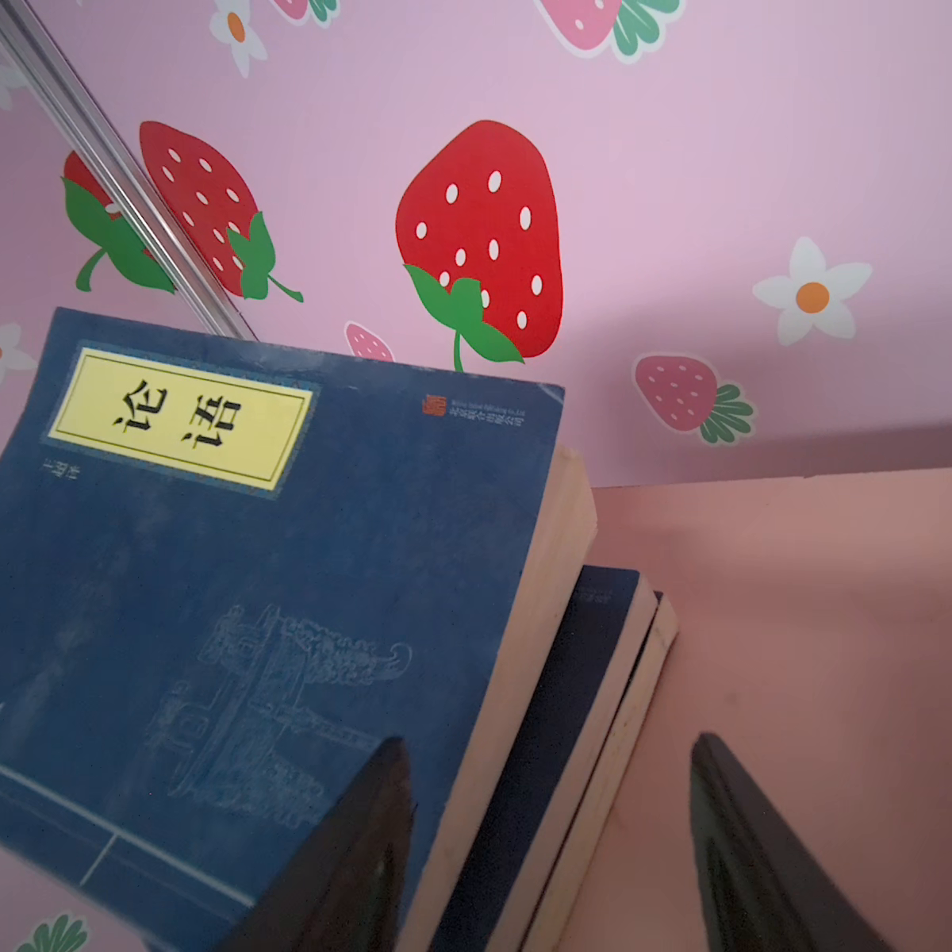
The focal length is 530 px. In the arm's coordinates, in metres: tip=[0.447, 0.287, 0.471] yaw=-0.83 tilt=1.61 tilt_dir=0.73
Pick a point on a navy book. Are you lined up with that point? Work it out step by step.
Navy book: pixel (233, 583)
Spot straight below the gripper: (636, 919)
Error right in the picture ≈ -0.077 m
Error up in the picture ≈ 0.055 m
Picture right, in the arm's axes = (cos(yaw), sin(yaw)) = (cos(-0.83), sin(-0.83)) = (0.675, -0.738)
Picture up, in the arm's axes = (-sin(yaw), cos(yaw)) = (0.738, 0.675)
Move = error right × picture right + error up × picture up = -0.077 × (0.675, -0.738) + 0.055 × (0.738, 0.675) = (-0.011, 0.094) m
Target = tip + move = (0.447, 0.287) + (-0.011, 0.094) = (0.436, 0.381) m
Length of the move = √((-0.011)² + 0.094²) = 0.095 m
Lined up (within 0.02 m)? 0.095 ≥ 0.02, so no
